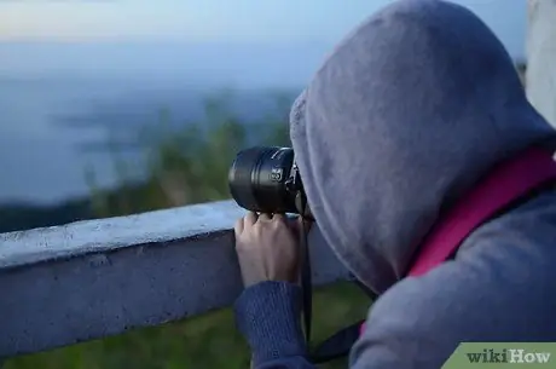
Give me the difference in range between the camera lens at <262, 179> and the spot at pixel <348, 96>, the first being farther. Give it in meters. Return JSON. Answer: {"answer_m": 0.27}
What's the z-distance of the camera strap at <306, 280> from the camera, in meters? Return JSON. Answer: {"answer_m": 1.88}
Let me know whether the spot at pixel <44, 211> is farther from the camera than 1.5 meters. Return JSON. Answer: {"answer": true}
